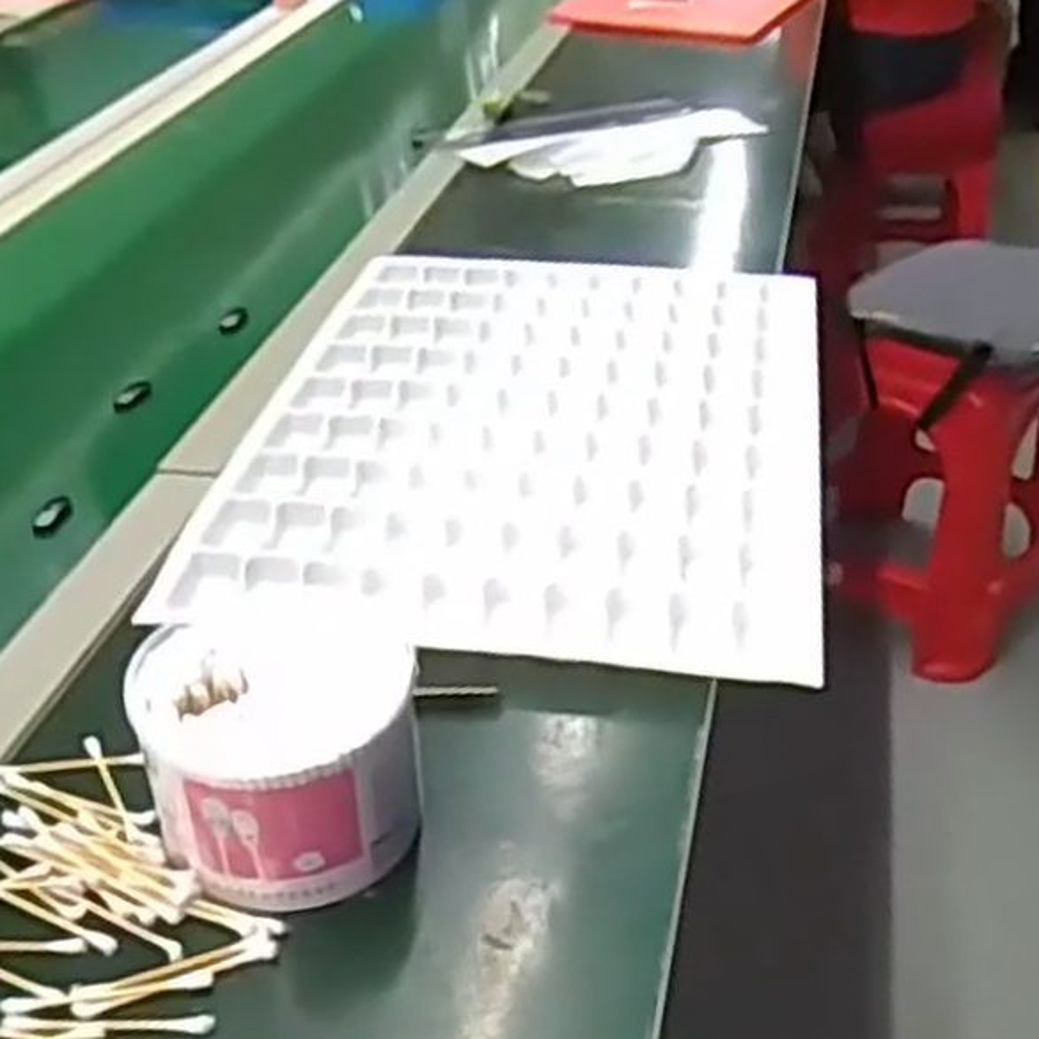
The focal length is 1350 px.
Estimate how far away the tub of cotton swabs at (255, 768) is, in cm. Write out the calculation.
Endpoints: (125, 717), (416, 717)
Actual size: about 11.7 cm
Size in pixels = 416 - 125 = 291 px
Distance from the camera = focal length * actual size / size in pixels = 1350 * 11.7 / 291 = 54.3 cm
